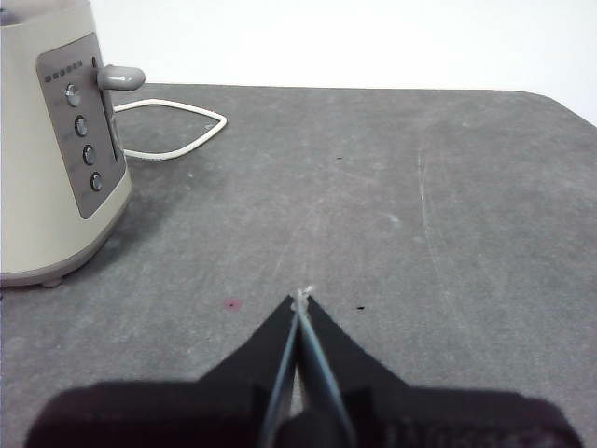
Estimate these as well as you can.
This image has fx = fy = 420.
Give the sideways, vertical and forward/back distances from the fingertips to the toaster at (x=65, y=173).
left 15.2 cm; up 0.5 cm; forward 14.7 cm
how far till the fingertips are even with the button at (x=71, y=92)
roughly 16.4 cm
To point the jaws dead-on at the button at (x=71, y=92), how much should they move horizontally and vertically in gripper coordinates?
left 14.8 cm; up 5.2 cm
